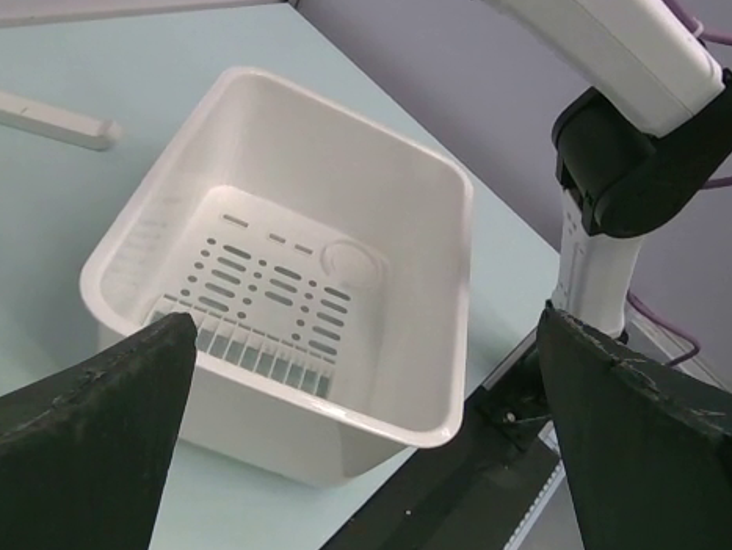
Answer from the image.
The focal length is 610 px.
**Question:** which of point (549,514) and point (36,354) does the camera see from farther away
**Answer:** point (549,514)

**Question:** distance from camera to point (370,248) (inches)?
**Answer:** 28.5

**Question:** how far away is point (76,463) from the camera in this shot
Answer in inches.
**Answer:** 3.6

